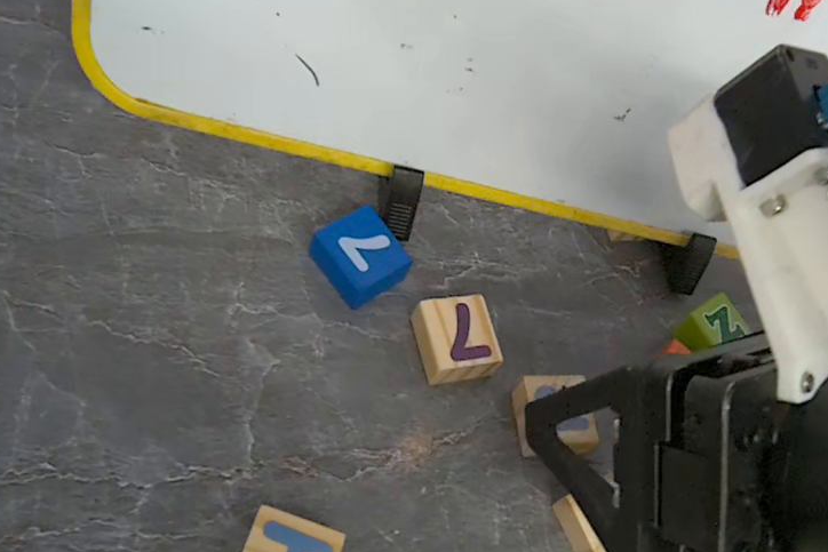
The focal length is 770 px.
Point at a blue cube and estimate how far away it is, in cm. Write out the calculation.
Pixel: (359, 256)
Edges: (334, 222), (387, 291)
Apparent span = √((387 - 334)² + (291 - 222)²) = 87 px
Actual span ≈ 3.4 cm
Depth = focal length · actual span / apparent span = 770 · 3.4 / 87 = 30.1 cm
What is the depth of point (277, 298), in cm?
30.9
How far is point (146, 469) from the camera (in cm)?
26.4
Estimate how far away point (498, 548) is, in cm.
30.6
